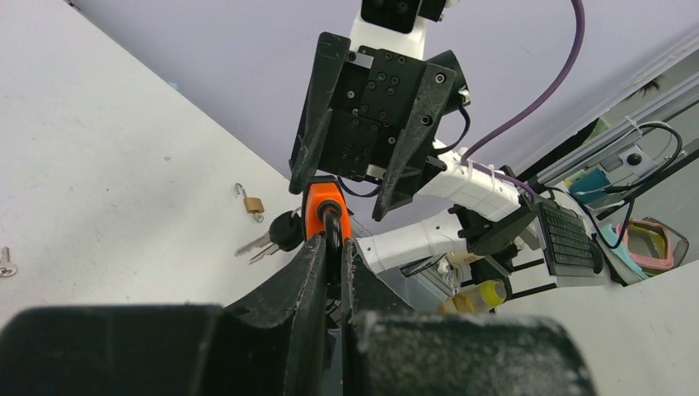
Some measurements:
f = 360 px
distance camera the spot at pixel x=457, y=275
1199mm
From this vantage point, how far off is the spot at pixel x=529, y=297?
2675mm
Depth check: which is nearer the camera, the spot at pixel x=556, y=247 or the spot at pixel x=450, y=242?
The spot at pixel x=450, y=242
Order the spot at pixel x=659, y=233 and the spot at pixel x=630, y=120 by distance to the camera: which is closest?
The spot at pixel x=630, y=120
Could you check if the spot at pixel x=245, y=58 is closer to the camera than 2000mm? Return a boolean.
True
